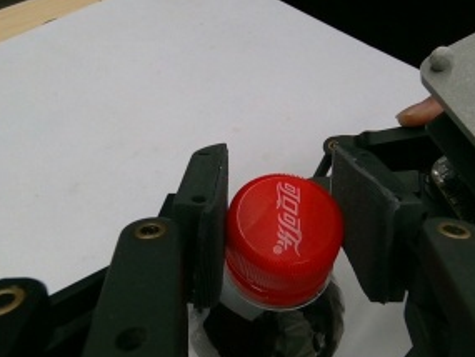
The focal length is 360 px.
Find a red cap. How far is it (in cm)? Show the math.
Location: (285, 219)
Endpoints: (285, 175), (285, 307)
Apparent size = 307 - 175 = 132 px
Actual size ≈ 3.5 cm
Depth = focal length · actual size / apparent size = 360 · 3.5 / 132 = 9.5 cm
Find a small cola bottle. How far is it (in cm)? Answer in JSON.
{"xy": [270, 331], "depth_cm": 12.3}
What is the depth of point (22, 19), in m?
0.437
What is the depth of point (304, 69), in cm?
42.6
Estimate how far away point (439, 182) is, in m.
0.135
